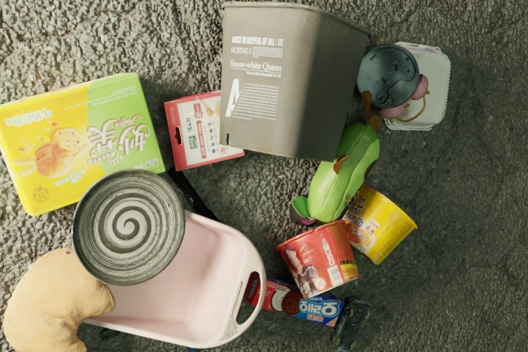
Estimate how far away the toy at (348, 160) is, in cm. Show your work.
Edge pixels: (377, 115), (305, 224)
Real size: about 23.5 cm
Apparent size = sqrt((377 - 305)^2 + (224 - 115)^2) = 131 px
Focal length: about 620 px
Distance from the camera = focal length * real size / apparent size = 620 * 23.5 / 131 = 111.2 cm
